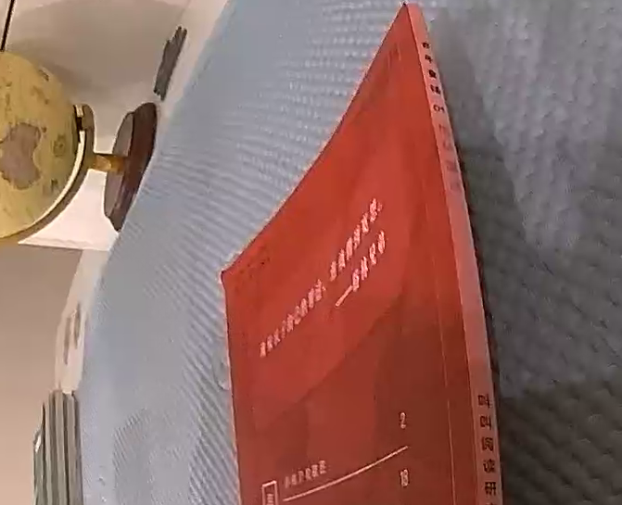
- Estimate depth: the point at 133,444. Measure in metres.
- 0.422 meters
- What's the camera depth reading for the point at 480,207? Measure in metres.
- 0.154 meters
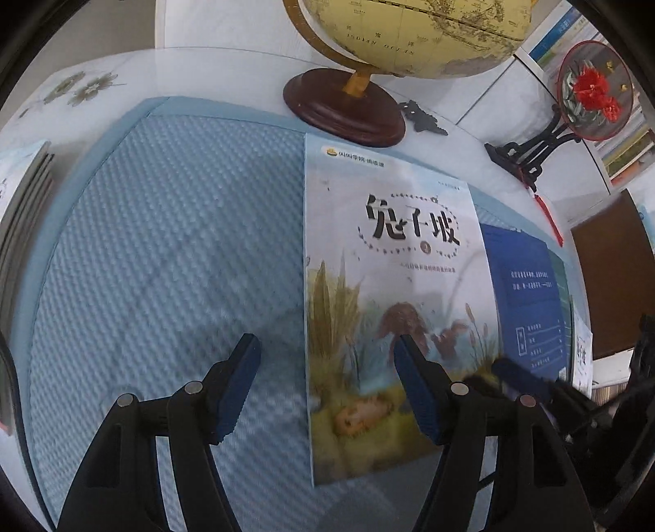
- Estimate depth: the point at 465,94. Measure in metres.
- 0.255 meters
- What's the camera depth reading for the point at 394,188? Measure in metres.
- 0.169 meters
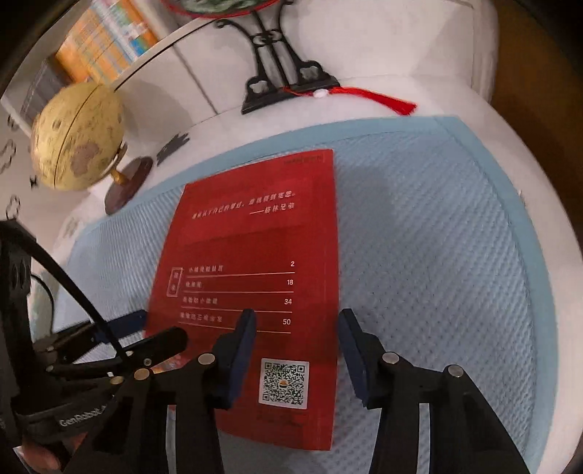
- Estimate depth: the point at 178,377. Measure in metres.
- 0.068 meters
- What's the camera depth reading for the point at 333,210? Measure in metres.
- 0.163 meters
